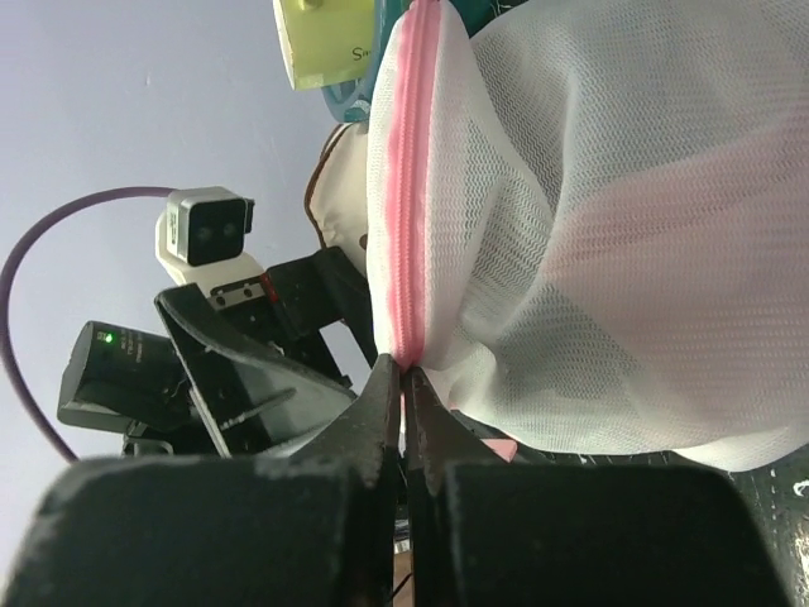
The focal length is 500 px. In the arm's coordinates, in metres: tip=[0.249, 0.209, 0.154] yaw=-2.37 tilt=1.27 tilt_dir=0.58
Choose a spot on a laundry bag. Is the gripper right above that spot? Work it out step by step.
Laundry bag: at (569, 253)
Going straight down, the gripper lands at: (462, 359)
Error right in the image ≈ 0.007 m
Error up in the image ≈ 0.037 m
Image right, in the arm's axes = (cos(yaw), sin(yaw)) = (cos(-2.37), sin(-2.37)) = (-0.717, -0.697)
Image up, in the arm's axes = (-sin(yaw), cos(yaw)) = (0.697, -0.717)
Move = error right · image right + error up · image up = 0.007 · (-0.717, -0.697) + 0.037 · (0.697, -0.717) = (0.021, -0.031) m
New position = tip + move = (0.249, 0.209) + (0.021, -0.031) = (0.270, 0.178) m
Length of the move = √(0.021² + (-0.031)²) = 0.037 m
Lined up (within 0.02 m)? 0.037 ≥ 0.02, so no
